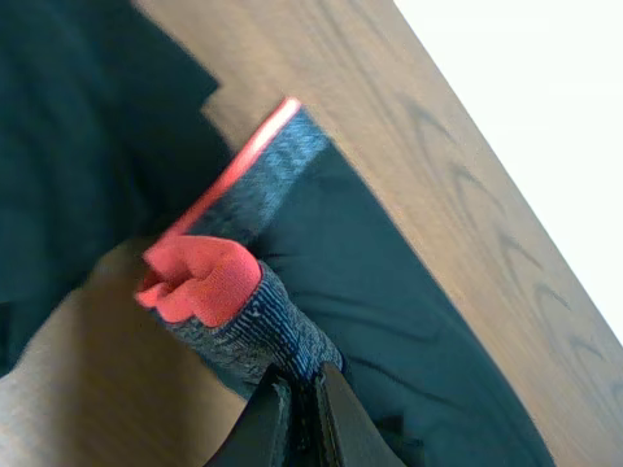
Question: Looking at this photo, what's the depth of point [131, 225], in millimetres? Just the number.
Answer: 223

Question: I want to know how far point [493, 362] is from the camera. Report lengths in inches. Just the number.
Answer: 17.4

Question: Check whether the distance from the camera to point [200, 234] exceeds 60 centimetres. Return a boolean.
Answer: False

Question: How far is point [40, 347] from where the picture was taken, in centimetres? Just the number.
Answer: 21.0

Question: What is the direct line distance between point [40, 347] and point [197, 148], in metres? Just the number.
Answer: 0.141

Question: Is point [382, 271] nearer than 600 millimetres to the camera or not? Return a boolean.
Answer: True

